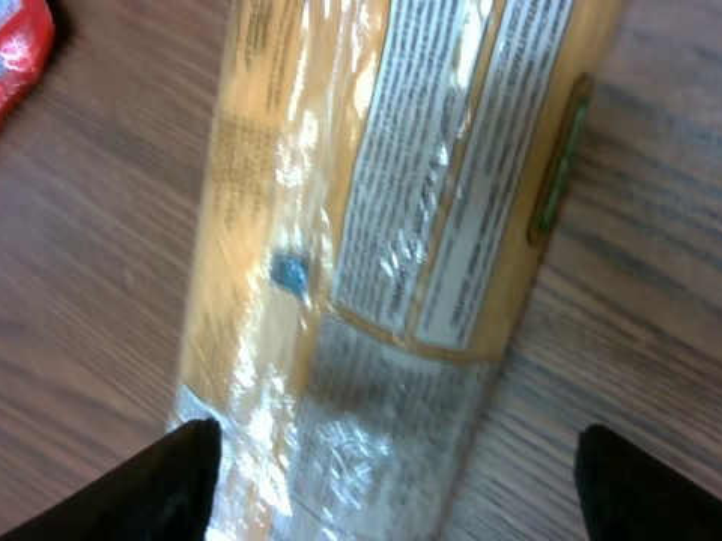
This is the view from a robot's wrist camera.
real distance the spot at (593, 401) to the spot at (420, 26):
94 millimetres
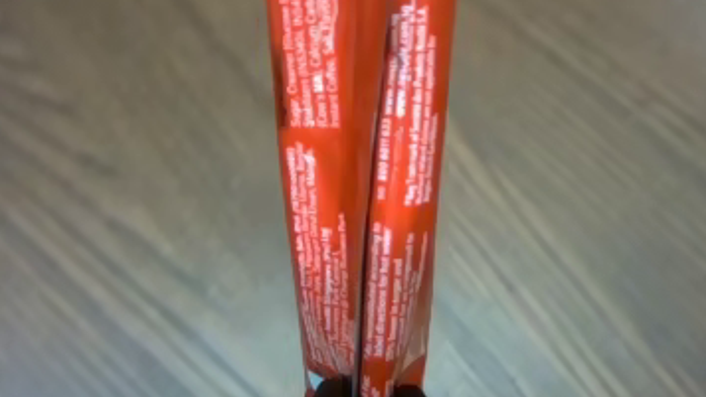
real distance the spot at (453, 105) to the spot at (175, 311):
188 millimetres
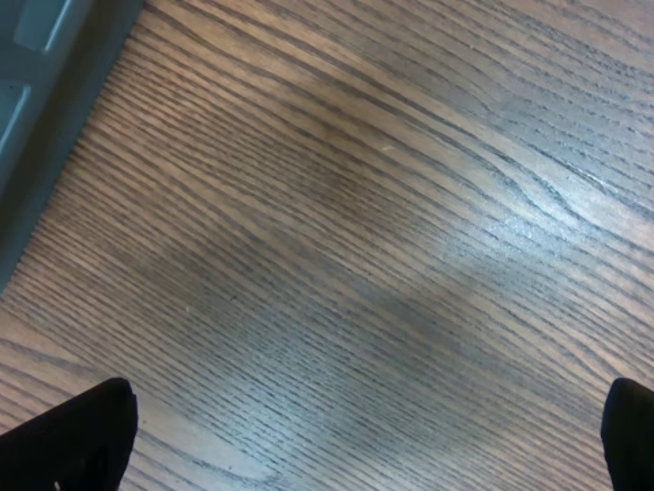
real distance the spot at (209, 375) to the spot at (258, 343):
26 millimetres
